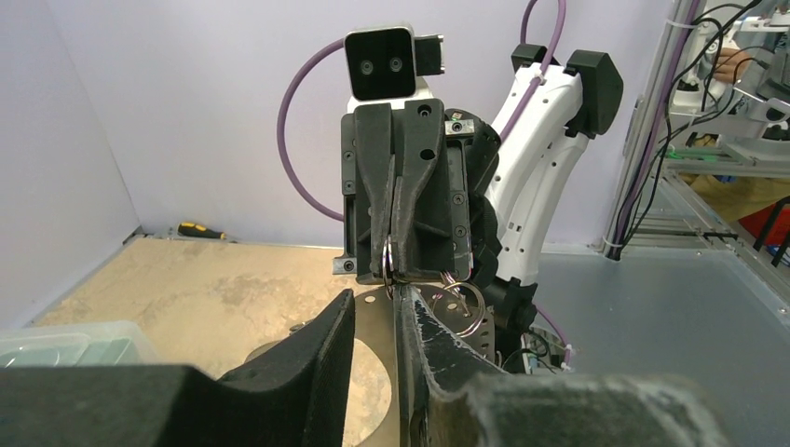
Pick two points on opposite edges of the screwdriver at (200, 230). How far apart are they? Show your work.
True size ≈ 10.4 cm
Edges: (178, 228), (225, 233)
Size in the image = sqrt((225 - 178)^2 + (233 - 228)^2) = 47 px
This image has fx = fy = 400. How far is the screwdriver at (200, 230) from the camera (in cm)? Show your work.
Distance = focal length * true size / size in the image = 400 * 10.4 / 47 = 88.5 cm
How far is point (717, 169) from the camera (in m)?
1.135
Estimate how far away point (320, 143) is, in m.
0.777
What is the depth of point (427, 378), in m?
0.070
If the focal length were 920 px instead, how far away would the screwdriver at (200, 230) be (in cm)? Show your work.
Distance = focal length * true size / size in the image = 920 * 10.4 / 47 = 203.6 cm
